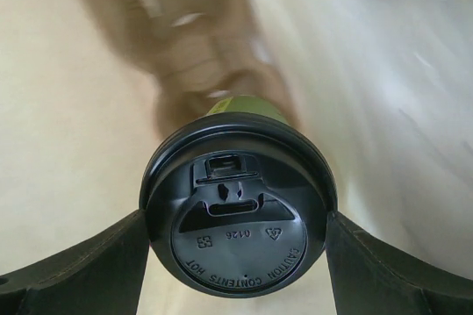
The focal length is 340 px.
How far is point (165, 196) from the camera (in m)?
0.134
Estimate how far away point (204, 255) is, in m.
0.144
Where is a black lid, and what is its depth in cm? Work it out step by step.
Position in the image: (238, 195)
Edges: (144, 176), (324, 232)
Size in pixels = sqrt((324 - 144)**2 + (232 - 176)**2) = 189 px
Real size ~ 7.7 cm
Depth = focal length * real size / size in pixels = 340 * 7.7 / 189 = 13.9 cm
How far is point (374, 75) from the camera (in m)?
0.272
